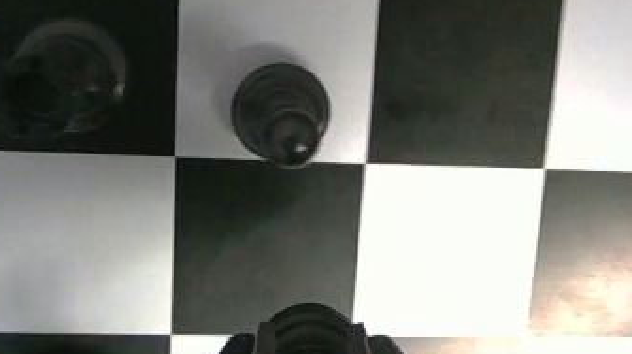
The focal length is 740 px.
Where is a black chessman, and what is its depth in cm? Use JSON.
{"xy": [282, 106], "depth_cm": 11.5}
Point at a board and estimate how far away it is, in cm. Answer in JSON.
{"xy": [604, 181], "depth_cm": 12.9}
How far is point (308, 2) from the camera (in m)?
0.12
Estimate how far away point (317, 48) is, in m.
0.12
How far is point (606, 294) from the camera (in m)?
0.13
